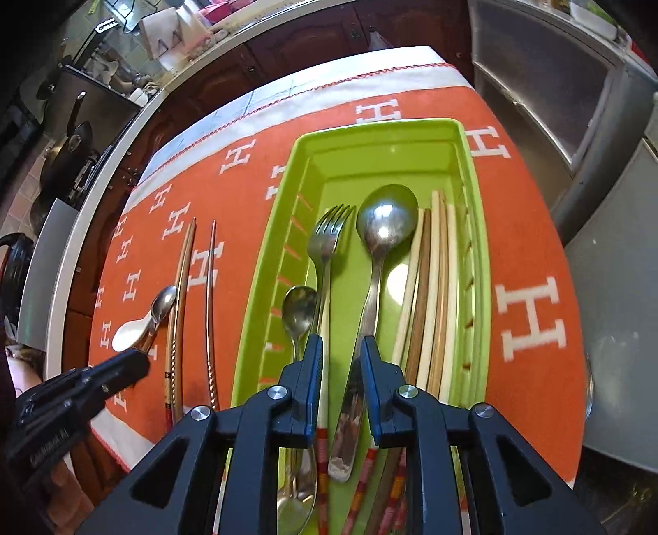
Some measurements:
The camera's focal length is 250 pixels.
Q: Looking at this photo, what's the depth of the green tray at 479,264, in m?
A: ~0.102 meters
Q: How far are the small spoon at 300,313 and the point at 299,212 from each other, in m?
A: ~0.069 meters
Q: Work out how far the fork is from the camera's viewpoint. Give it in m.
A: ~0.157 meters
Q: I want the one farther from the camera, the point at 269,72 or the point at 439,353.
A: The point at 269,72
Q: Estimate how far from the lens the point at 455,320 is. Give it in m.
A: ~0.131 meters
